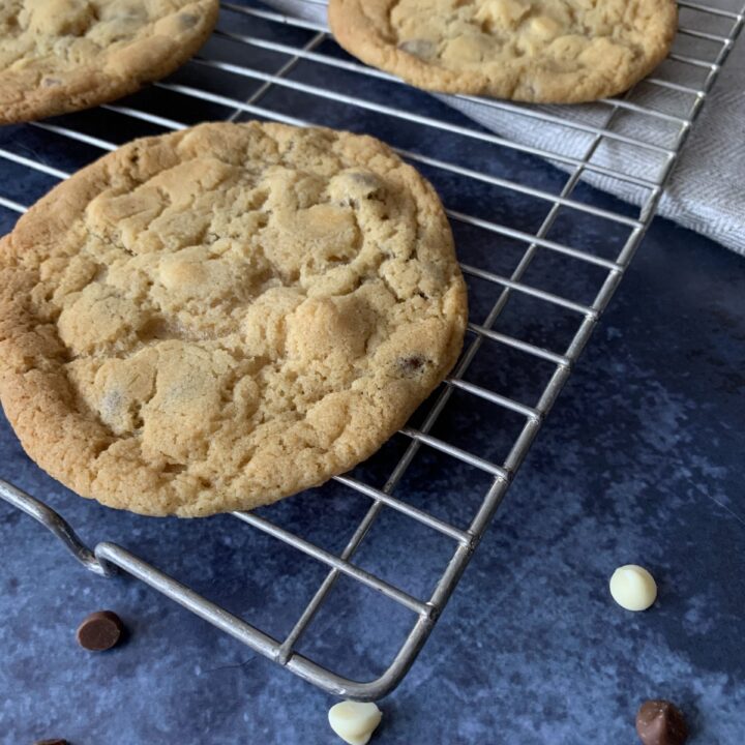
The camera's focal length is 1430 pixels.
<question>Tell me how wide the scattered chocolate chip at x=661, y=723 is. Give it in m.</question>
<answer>About 0.010 m.</answer>
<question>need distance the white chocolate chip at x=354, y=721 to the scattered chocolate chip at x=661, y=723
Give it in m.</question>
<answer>About 0.056 m.</answer>
